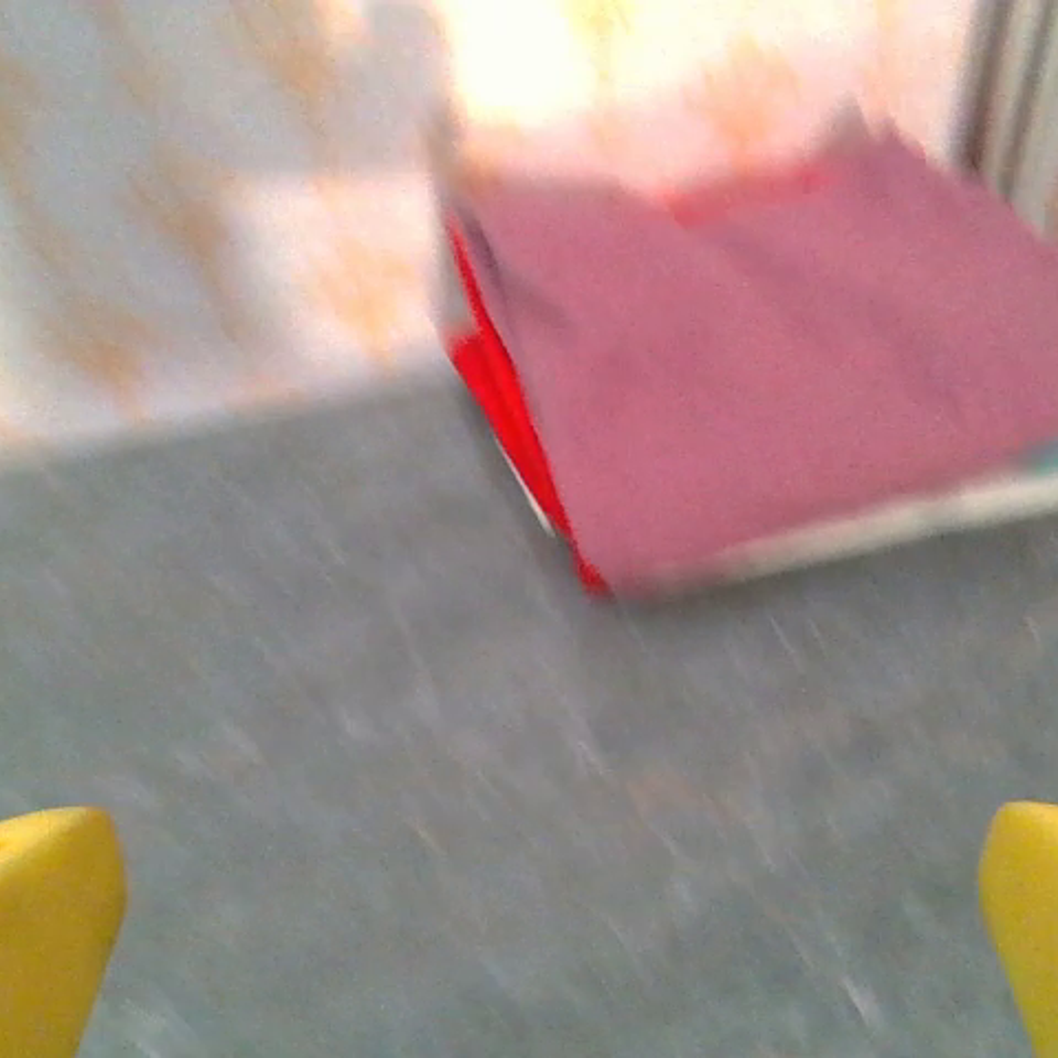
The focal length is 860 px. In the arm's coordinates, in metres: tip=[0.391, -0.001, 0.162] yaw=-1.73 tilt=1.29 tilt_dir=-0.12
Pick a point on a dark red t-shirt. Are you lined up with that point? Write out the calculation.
Dark red t-shirt: pixel (825, 375)
Going straight down, the gripper lands: below the picture
Offset right in the picture ≈ 0.092 m
Offset up in the picture ≈ 0.229 m
Picture right, in the arm's axes = (cos(yaw), sin(yaw)) = (cos(-1.73), sin(-1.73)) = (-0.159, -0.987)
Picture up, in the arm's axes = (-sin(yaw), cos(yaw)) = (0.987, -0.159)
Move = offset right × picture right + offset up × picture up = 0.092 × (-0.159, -0.987) + 0.229 × (0.987, -0.159) = (0.211, -0.127) m
New position = tip + move = (0.391, -0.001) + (0.211, -0.127) = (0.602, -0.128) m
Distance to move = √(0.211² + (-0.127)²) = 0.246 m
Lined up (within 0.02 m)? 0.246 ≥ 0.02, so no
